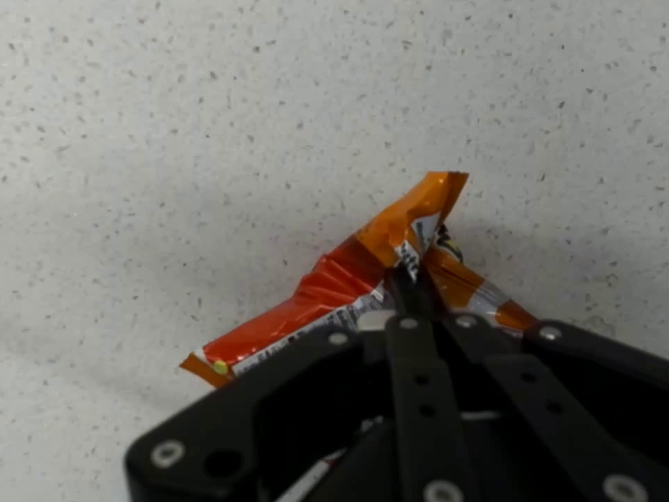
What's the depth of the pkt at x=332, y=282 in this frame, in inches? A rough figure will do. Just the number. 7
What's the depth to the spot at pixel x=92, y=420, in inches? A rough figure will do. Just the number. 10
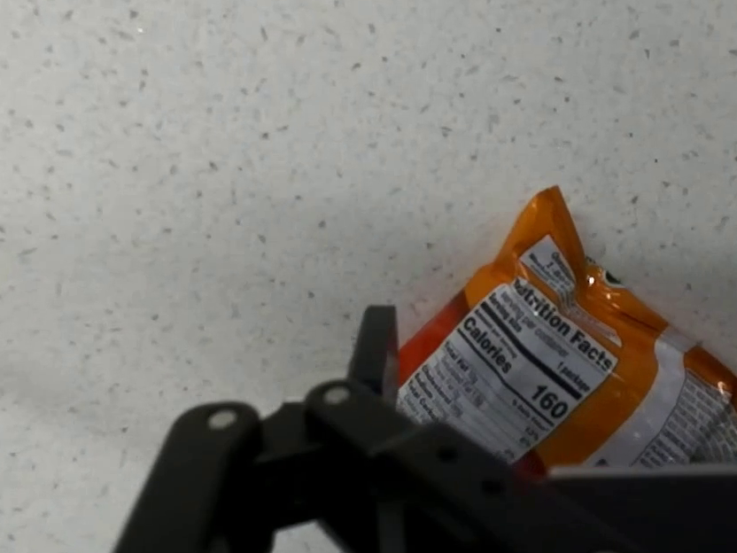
What's the depth of the orange packet at x=585, y=359 in this frame, in inches? A rough figure will do. Just the number. 7
What's the depth to the spot at pixel x=256, y=213, in inches? A rough figure will do. Just the number. 9
